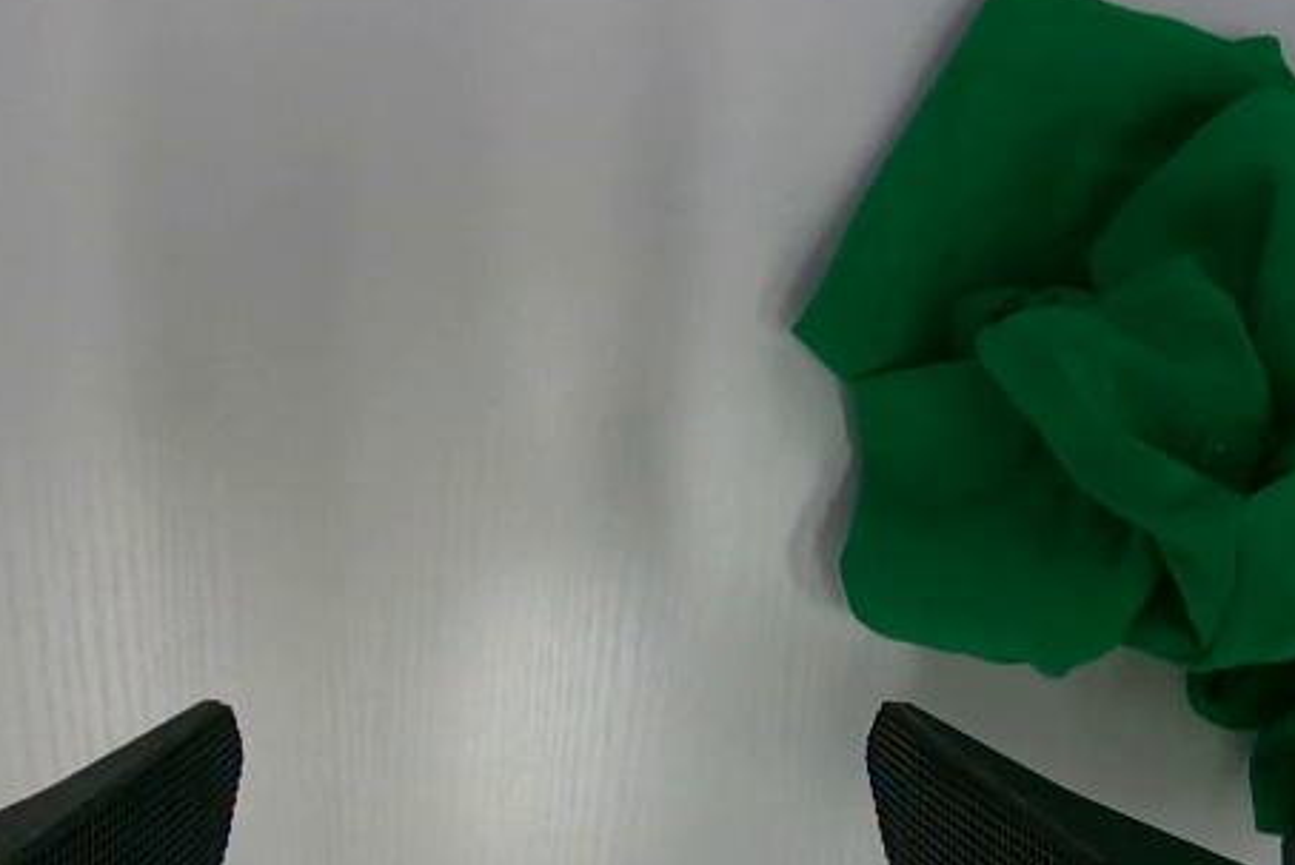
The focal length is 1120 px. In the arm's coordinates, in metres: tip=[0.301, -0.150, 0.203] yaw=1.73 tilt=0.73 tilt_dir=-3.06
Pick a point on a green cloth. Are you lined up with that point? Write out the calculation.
Green cloth: pixel (1148, 312)
Where the gripper would land if it went straight down: (511, 567)
Error right in the image ≈ 0.139 m
Error up in the image ≈ 0.068 m
Image right, in the arm's axes = (cos(yaw), sin(yaw)) = (cos(1.73), sin(1.73)) = (-0.159, 0.987)
Image up, in the arm's axes = (-sin(yaw), cos(yaw)) = (-0.987, -0.159)
Move = error right · image right + error up · image up = 0.139 · (-0.159, 0.987) + 0.068 · (-0.987, -0.159) = (-0.089, 0.126) m
Goal = tip + move = (0.301, -0.150) + (-0.089, 0.126) = (0.212, -0.024) m
Distance to move = √((-0.089)² + 0.126²) = 0.154 m
Lined up (within 0.02 m)? 0.154 ≥ 0.02, so no
